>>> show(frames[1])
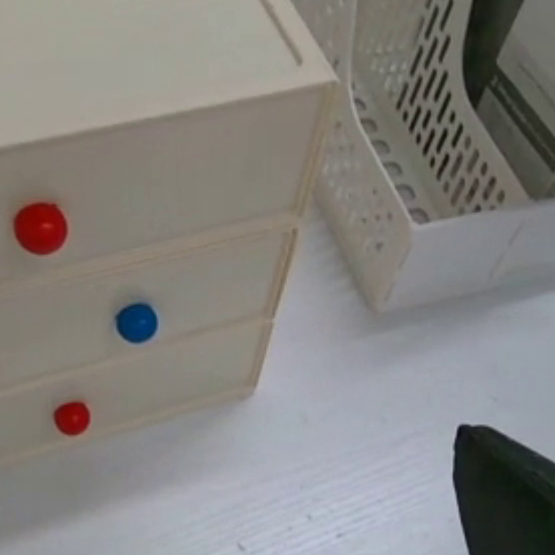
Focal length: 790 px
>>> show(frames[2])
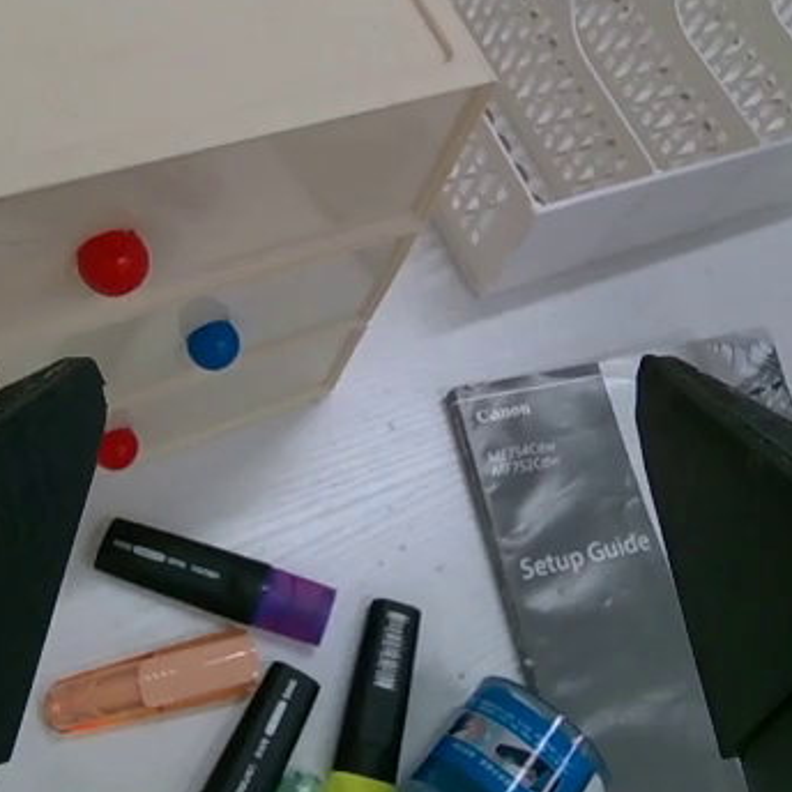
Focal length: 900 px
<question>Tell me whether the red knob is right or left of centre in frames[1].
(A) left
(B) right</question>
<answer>A</answer>
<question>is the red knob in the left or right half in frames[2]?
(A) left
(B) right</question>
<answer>A</answer>
